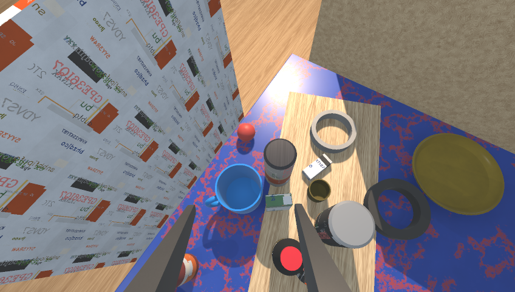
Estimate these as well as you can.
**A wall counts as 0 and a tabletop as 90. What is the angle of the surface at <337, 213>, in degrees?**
About 89°.

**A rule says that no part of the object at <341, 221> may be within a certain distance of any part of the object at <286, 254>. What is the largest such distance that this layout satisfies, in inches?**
About 1.6 inches.

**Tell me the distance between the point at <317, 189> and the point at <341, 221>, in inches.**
About 5.3 inches.

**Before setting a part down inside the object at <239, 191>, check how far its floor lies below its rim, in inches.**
About 3.0 inches.

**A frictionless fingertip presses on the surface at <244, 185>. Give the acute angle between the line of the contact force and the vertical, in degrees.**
About 0°.

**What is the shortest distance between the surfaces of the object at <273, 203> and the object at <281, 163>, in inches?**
About 1.0 inches.

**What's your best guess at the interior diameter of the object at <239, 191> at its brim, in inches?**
About 3.0 inches.

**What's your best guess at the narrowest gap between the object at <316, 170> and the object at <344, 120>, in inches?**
About 0.4 inches.

